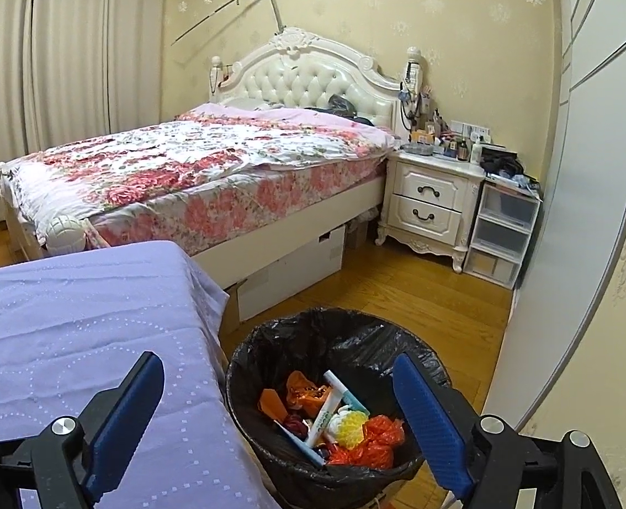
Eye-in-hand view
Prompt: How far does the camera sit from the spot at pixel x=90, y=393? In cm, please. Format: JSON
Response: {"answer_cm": 23.0}

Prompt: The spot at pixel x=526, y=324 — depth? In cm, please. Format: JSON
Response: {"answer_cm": 83.8}

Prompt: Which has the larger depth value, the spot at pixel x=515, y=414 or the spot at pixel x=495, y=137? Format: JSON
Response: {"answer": "spot at pixel x=495, y=137"}

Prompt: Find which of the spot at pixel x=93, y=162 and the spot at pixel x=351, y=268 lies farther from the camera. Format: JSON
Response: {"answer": "spot at pixel x=351, y=268"}

